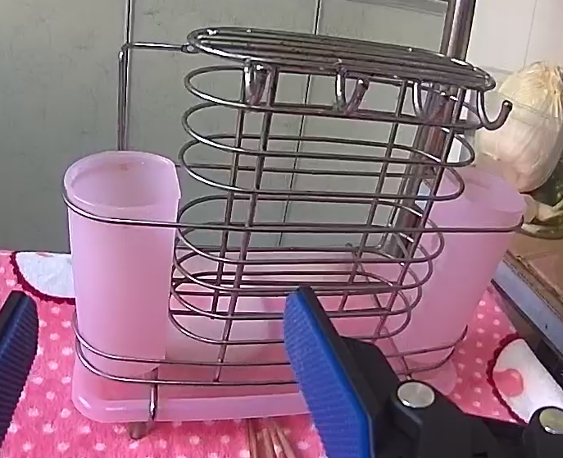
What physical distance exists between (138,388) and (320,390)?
219 millimetres

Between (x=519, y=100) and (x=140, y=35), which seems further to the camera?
(x=140, y=35)

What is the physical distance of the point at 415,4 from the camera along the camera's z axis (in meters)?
1.06

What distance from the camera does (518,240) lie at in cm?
56.1

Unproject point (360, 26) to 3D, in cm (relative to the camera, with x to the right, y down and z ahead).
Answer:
(19.0, -43.3, 104.6)

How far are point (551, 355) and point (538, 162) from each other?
8.47 inches

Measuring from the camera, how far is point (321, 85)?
1148 millimetres

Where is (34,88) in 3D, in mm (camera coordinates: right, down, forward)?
(-474, -271, 871)

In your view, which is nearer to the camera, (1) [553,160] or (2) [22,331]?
(2) [22,331]

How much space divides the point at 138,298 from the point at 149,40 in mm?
782

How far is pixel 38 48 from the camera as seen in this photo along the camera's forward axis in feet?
2.73

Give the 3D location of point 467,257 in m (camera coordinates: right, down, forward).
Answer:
(0.114, 0.019, 0.293)

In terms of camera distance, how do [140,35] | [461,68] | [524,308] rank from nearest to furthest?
[461,68]
[524,308]
[140,35]

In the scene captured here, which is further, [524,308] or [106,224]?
[524,308]

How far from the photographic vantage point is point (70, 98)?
0.91 m

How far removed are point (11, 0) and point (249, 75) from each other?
32.35 inches

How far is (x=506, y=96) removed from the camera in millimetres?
567

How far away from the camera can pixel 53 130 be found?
932mm

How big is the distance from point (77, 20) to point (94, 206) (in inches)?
30.63

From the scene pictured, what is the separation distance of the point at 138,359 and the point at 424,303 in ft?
0.59

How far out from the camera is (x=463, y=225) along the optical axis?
285mm

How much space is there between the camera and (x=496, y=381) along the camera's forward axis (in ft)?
1.29

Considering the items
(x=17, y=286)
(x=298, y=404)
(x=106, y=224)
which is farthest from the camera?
(x=17, y=286)
